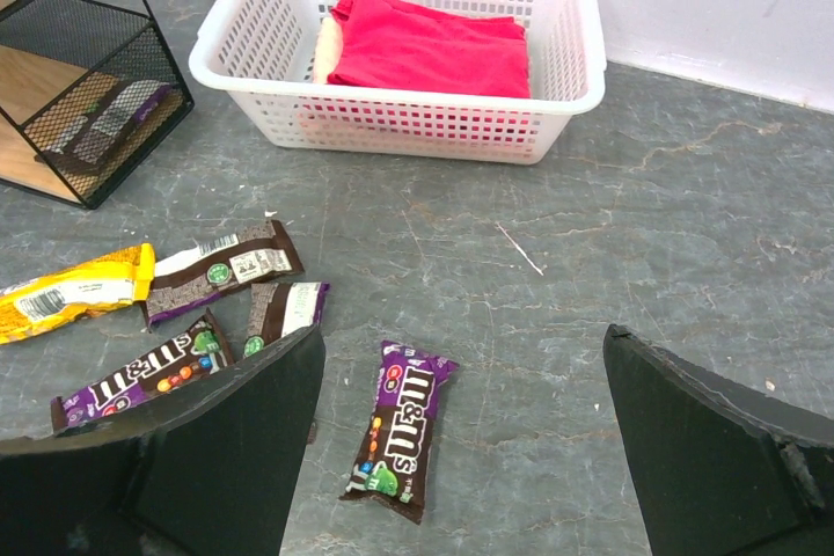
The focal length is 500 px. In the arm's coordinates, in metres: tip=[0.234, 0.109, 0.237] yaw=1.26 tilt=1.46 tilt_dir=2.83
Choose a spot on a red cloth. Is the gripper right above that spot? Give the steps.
Red cloth: at (417, 49)
Spot straight below the gripper: (450, 485)
Gap right in the image ≈ -0.043 m
Gap up in the image ≈ 0.406 m
Image right, in the arm's axes = (cos(yaw), sin(yaw)) = (cos(1.26), sin(1.26)) = (0.306, 0.952)
Image up, in the arm's axes = (-sin(yaw), cos(yaw)) = (-0.952, 0.306)
Move = gap right · image right + gap up · image up = -0.043 · (0.306, 0.952) + 0.406 · (-0.952, 0.306) = (-0.400, 0.083) m
Target = tip + move = (0.234, 0.109) + (-0.400, 0.083) = (-0.166, 0.192) m
Length of the move = √((-0.400)² + 0.083²) = 0.409 m
Lined up (within 0.02 m)? 0.409 ≥ 0.02, so no
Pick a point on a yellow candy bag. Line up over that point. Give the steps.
Yellow candy bag: at (100, 286)
Spot straight below the gripper: (450, 485)
Gap right in the image ≈ -0.267 m
Gap up in the image ≈ 0.131 m
Image right, in the arm's axes = (cos(yaw), sin(yaw)) = (cos(1.26), sin(1.26)) = (0.306, 0.952)
Image up, in the arm's axes = (-sin(yaw), cos(yaw)) = (-0.952, 0.306)
Move = gap right · image right + gap up · image up = -0.267 · (0.306, 0.952) + 0.131 · (-0.952, 0.306) = (-0.206, -0.214) m
Target = tip + move = (0.234, 0.109) + (-0.206, -0.214) = (0.028, -0.105) m
Length of the move = √((-0.206)² + (-0.214)²) = 0.297 m
Lined up before moving (within 0.02 m)? 0.297 ≥ 0.02, so no
